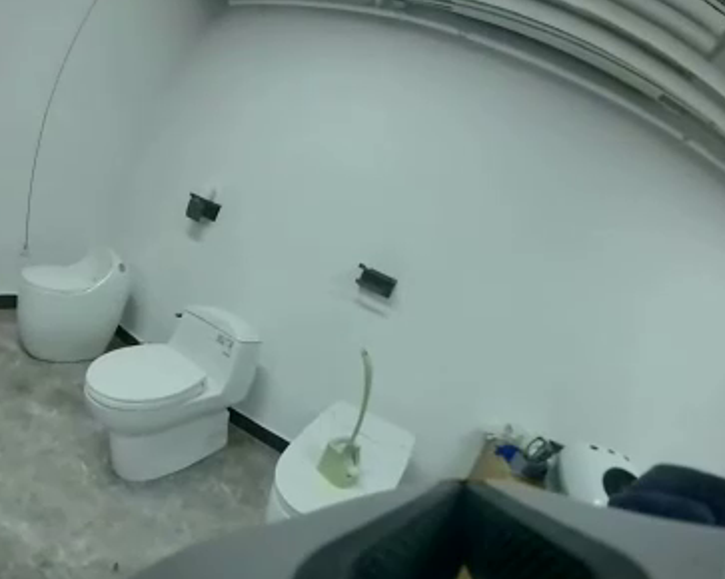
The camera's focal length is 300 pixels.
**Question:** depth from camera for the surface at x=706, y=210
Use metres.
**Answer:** 0.976m

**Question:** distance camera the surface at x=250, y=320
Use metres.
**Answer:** 1.698m

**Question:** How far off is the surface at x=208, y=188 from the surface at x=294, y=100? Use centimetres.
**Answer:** 71.4cm

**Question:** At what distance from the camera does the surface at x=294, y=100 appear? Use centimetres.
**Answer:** 172.6cm

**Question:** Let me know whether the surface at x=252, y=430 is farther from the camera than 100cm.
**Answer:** Yes

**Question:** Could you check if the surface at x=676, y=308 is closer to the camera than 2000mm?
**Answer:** Yes

